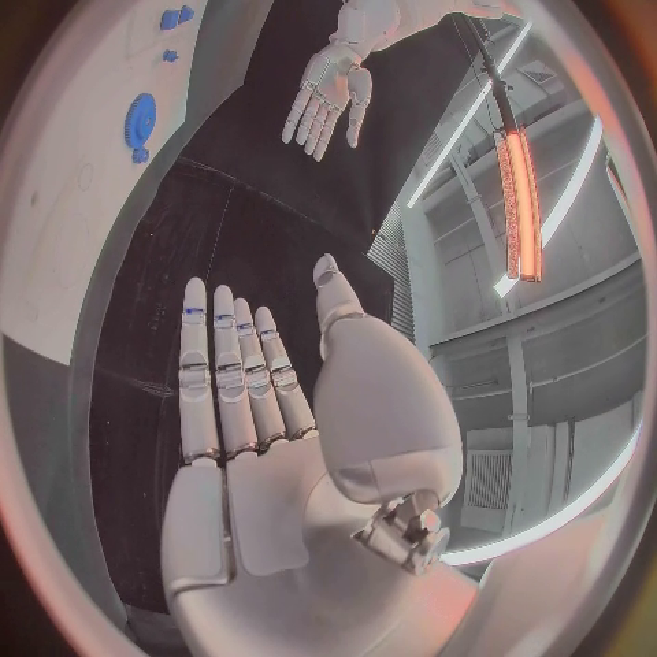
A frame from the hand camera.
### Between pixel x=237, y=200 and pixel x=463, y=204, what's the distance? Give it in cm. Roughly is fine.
roughly 268 centimetres

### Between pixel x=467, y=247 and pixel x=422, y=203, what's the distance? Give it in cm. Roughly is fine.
roughly 95 centimetres

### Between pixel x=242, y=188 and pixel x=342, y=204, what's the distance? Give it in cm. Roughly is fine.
roughly 59 centimetres

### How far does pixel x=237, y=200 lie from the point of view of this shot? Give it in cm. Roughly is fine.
Pixel x=237, y=200 sits about 77 centimetres away.

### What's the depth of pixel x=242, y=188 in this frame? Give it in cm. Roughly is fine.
Looks like 78 centimetres.

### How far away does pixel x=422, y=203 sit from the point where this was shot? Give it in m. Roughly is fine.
About 2.40 metres.

